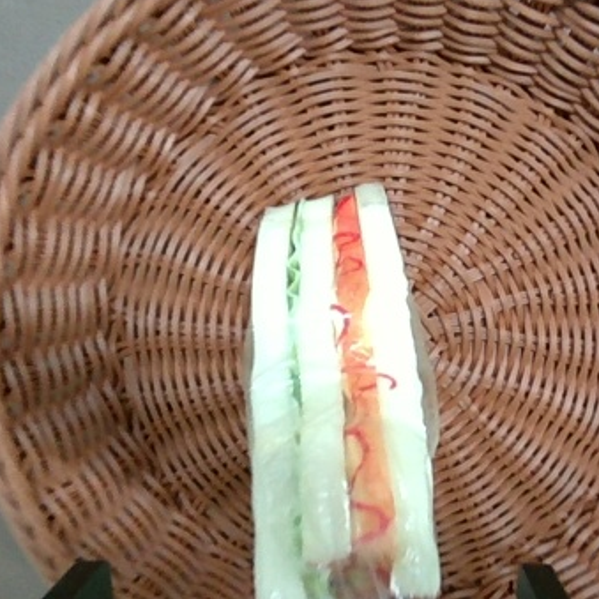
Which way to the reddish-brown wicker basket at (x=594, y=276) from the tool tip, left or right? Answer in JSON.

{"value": "right"}

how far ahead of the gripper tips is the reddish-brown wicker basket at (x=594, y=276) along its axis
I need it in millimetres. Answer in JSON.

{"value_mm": 118}

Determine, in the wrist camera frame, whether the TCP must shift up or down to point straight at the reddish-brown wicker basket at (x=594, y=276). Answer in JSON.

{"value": "up"}

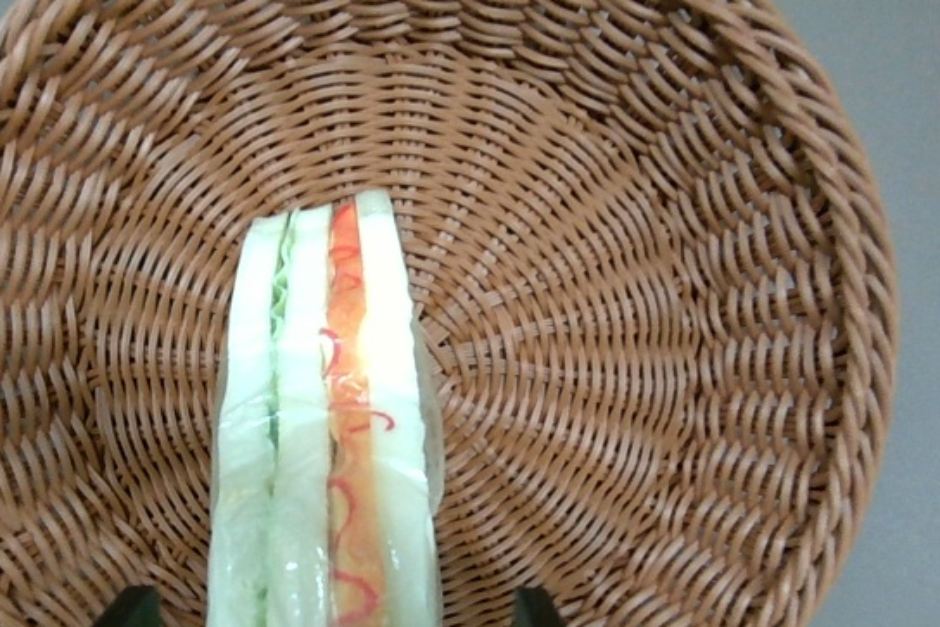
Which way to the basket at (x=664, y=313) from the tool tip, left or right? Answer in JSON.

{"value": "right"}

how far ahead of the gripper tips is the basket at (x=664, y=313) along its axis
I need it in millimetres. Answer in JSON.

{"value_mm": 79}

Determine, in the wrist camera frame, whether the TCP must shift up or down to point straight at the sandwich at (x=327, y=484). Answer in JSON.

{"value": "up"}

